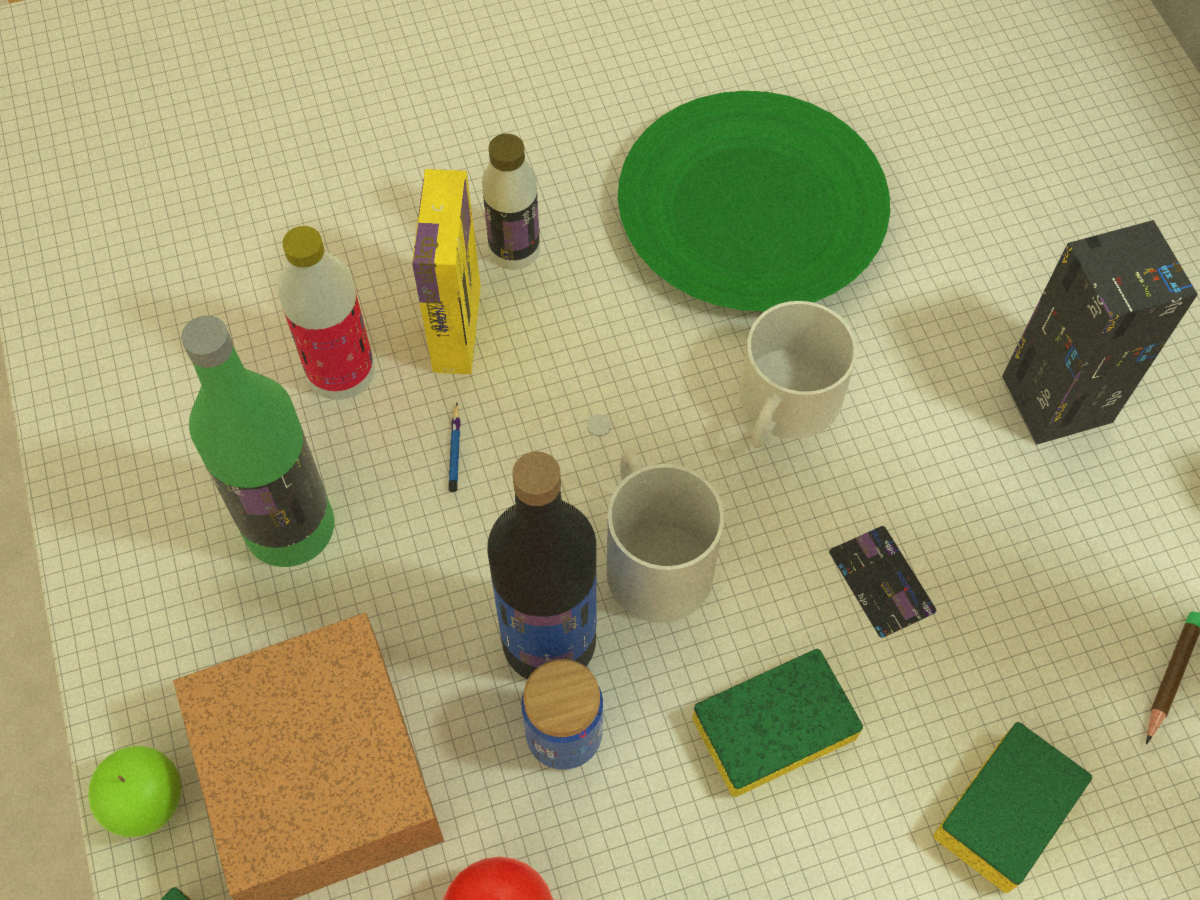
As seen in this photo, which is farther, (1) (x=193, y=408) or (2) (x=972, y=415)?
(2) (x=972, y=415)

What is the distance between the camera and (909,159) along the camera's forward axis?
1.406m

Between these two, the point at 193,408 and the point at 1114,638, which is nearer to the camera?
the point at 193,408

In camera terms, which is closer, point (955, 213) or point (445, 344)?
point (445, 344)

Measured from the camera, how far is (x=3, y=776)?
6.164 ft

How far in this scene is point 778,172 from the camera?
1.393 meters

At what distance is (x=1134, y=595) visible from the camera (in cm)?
120.1

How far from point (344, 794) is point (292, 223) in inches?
22.39

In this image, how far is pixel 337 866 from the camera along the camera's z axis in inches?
41.52

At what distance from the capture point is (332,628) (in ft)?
3.622

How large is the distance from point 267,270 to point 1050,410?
70.3 cm

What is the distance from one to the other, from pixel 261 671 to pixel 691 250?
1.804 feet

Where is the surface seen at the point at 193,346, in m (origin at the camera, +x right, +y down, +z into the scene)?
(-0.265, -0.067, 0.956)

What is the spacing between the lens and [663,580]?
3.639ft

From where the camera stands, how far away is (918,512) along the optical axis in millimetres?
1235

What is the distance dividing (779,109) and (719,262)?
0.179 metres

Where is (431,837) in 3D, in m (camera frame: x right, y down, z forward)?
(-0.124, 0.286, 1.083)

